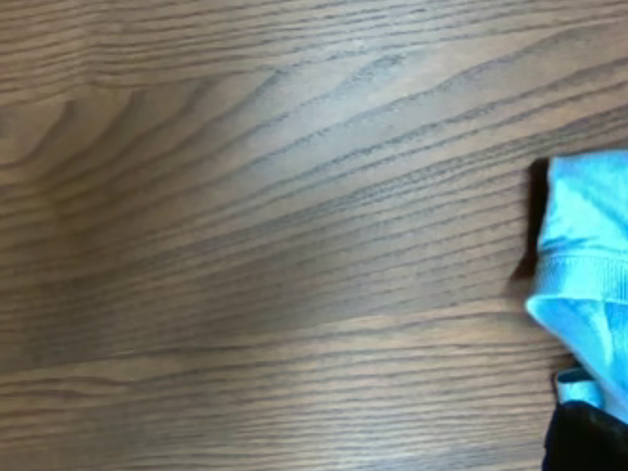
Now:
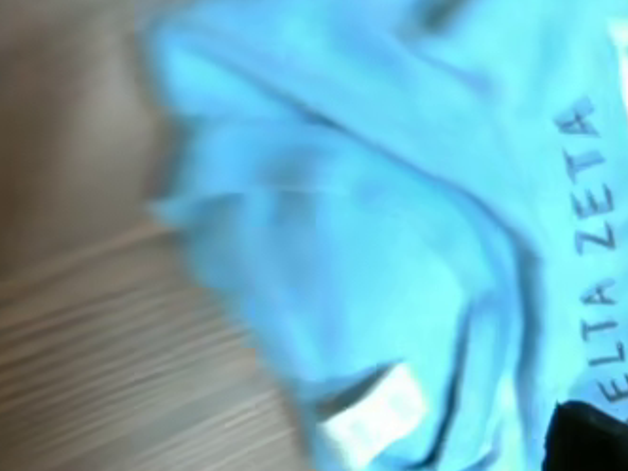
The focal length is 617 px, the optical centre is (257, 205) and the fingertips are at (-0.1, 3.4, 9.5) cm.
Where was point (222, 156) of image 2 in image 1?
[582, 270]
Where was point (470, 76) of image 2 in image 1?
out of view
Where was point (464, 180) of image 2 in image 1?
out of view
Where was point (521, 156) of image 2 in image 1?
out of view
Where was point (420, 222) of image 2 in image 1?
out of view
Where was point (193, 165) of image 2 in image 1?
[555, 271]
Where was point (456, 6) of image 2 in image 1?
out of view
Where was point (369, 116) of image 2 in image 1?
out of view
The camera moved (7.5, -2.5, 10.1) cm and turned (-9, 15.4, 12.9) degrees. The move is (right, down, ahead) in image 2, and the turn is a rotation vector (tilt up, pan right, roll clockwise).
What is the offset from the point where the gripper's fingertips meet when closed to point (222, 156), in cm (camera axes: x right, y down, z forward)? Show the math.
Same point in image 1: (582, 270)
Lens distortion: small
With the camera's turn undone = (582, 270) rotated by (9, -15.4, -12.9) degrees = (389, 122)
Parallax in x = 389 − 222 = 167 px
Pixels from centre = 389 − 257 = 132 px
Depth = (focal length × move right − pixels from centre × move ahead) ÷ parallax = (617 × 7.5 − 132 × 10.1) ÷ 167 = (4627.5 − 1333.2) ÷ 167 = 3294.3 ÷ 167 = 19.7 cm
Right of the camera = (x − centre x) × depth ÷ focal length = (222 − 257) × 19.7 ÷ 617 = -1.1 cm
Down from the camera = (y − centre y) × depth ÷ focal length = (156 − 205) × 19.7 ÷ 617 = -1.6 cm
From the fingertips = (right, down, depth) − fingertips = (-1.1, -1.6, 19.7) − (-0.1, 3.4, 9.5) = (-1.0, -5.0, 10.2) cm
Would closing now pinch that exact spot? no
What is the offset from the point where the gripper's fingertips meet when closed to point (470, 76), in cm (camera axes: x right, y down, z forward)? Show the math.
Same point in image 1: out of view, so can't triangulate
Depth by eye ≈ 19.5 cm
Right of the camera = (x − centre x) × depth ÷ focal length = (470 − 257) × 19.5 ÷ 617 = 6.7 cm
Down from the camera = (y − centre y) × depth ÷ focal length = (76 − 205) × 19.5 ÷ 617 = -4.1 cm
From the fingertips = (right, down, depth) − fingertips = (6.7, -4.1, 19.5) − (-0.1, 3.4, 9.5) = (6.8, -7.5, 10.0) cm
Would closing now pinch that exact spot? no
